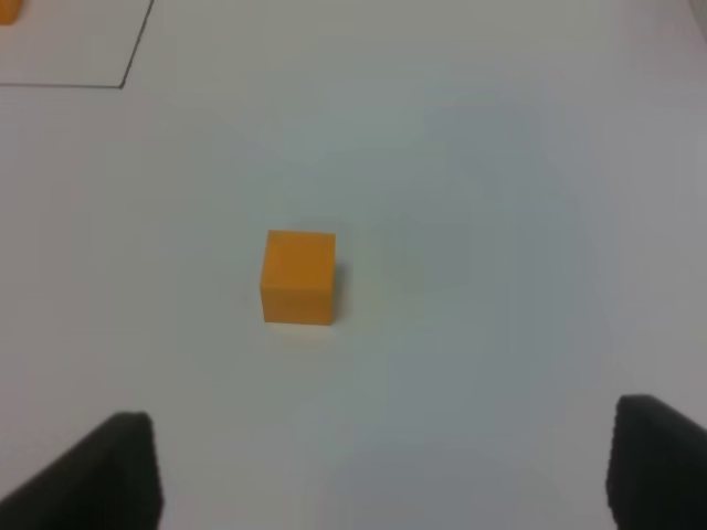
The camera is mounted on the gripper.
What does the orange cube near (x=298, y=276) measure across in m? Round it. Number only.
0.04
Can you tell how far the orange cube near (x=298, y=276) is from the camera in m? Round it. Number only.
0.38
